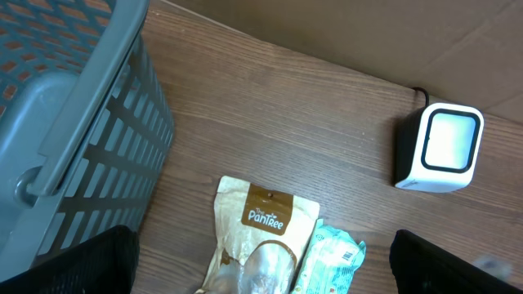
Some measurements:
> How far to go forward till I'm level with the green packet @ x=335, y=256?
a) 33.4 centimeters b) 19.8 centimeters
b
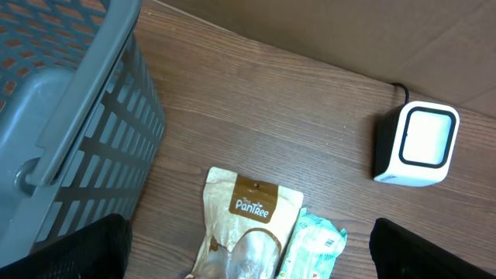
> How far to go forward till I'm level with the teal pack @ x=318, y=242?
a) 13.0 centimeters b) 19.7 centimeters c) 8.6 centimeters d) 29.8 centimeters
b
